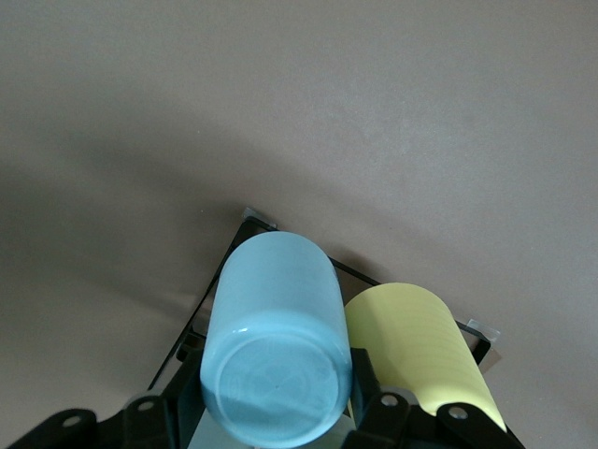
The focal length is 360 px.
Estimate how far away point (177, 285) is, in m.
0.290
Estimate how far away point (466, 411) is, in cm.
10.3
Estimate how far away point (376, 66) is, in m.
0.258
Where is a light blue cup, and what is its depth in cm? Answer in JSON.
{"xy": [275, 374], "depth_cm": 12.6}
